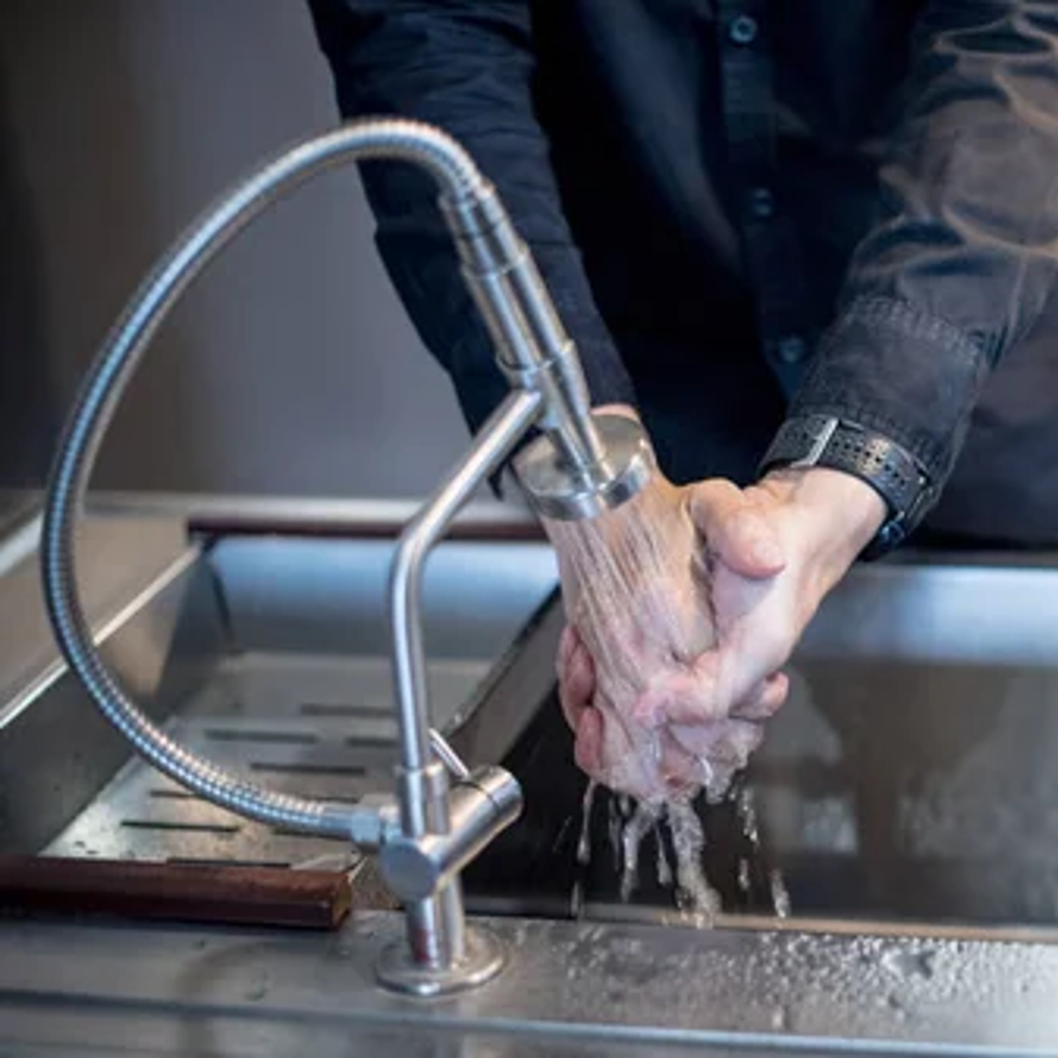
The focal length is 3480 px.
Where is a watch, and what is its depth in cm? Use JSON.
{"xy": [861, 466], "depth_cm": 179.0}
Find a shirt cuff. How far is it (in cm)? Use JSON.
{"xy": [899, 378], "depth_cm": 180.7}
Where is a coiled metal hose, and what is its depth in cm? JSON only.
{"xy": [105, 403], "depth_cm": 143.5}
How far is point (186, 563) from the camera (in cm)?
206.3
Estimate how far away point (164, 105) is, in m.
2.173
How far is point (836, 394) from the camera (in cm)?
179.6
